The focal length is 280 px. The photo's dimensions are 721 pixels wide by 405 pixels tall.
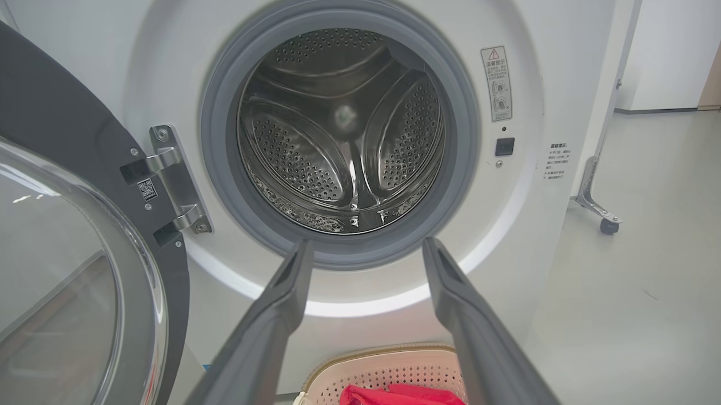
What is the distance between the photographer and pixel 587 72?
0.944 ft

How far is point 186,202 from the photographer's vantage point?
340mm

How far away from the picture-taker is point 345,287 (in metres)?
0.405

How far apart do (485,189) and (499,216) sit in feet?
0.134

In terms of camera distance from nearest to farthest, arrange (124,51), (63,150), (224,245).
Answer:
(63,150)
(124,51)
(224,245)

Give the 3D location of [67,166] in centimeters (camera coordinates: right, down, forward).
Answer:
(-22.1, -2.8, 20.2)

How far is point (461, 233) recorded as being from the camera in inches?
14.87

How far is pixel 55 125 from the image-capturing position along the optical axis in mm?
196

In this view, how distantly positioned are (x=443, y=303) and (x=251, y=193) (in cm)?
32.6

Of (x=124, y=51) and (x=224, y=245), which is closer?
(x=124, y=51)

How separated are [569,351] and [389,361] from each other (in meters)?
0.517

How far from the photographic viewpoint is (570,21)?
10.57 inches

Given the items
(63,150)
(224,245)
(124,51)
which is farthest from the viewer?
(224,245)

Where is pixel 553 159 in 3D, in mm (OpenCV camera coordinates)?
(226, -50, 324)

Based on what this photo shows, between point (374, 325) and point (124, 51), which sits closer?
point (124, 51)

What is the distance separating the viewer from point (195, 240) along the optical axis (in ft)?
1.177

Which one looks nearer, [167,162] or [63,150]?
[63,150]

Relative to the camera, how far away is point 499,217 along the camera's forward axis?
0.360 meters

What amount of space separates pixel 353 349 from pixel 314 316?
0.095 metres

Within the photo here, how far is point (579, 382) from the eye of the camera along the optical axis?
0.574 metres

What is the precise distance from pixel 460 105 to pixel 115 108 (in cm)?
36.5

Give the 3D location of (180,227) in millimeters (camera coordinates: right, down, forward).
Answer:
(-210, 30, 322)

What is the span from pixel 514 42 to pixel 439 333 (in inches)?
16.44
